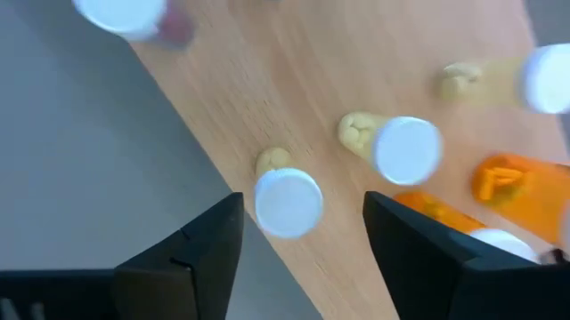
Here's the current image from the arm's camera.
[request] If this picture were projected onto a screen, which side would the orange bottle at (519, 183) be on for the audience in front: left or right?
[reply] Right
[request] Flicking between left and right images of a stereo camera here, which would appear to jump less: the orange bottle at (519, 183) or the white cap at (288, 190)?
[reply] The orange bottle
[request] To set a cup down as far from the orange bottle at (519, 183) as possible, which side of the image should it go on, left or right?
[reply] Left
